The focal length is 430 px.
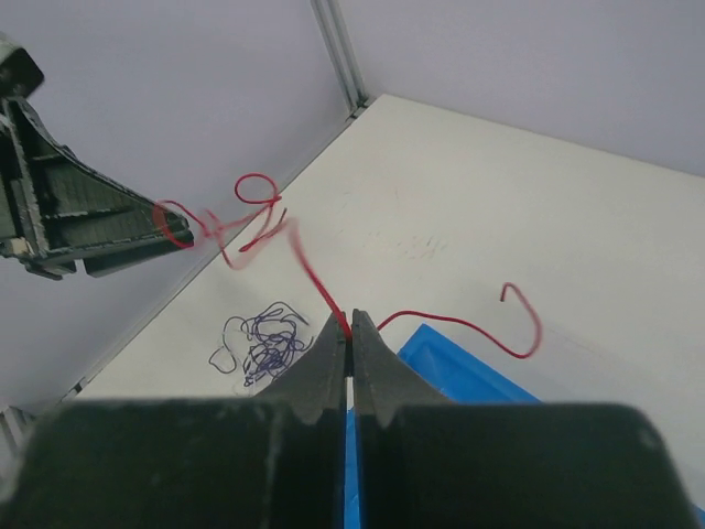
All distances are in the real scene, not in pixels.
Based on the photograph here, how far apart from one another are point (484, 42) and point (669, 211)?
29.7cm

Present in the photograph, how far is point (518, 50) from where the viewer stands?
0.52 meters

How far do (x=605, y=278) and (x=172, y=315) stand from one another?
1.778 feet

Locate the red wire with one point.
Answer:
(322,287)

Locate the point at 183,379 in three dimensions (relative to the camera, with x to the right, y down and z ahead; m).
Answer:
(-0.212, 0.136, 0.531)

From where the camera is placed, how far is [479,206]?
21.58 inches

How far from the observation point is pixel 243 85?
2.086 ft

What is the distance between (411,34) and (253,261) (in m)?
0.39

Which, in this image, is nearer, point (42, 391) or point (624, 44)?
point (624, 44)

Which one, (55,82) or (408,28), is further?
(408,28)

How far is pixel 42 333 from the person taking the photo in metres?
0.58

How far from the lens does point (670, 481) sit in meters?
0.03

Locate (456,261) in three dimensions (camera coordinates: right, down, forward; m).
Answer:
(0.122, -0.010, 0.512)

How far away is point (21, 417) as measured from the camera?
588 millimetres

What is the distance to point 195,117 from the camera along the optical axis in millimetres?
605

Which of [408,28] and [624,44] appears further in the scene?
[408,28]

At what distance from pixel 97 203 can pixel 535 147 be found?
52.6 centimetres

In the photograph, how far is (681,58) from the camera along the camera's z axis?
0.41 meters
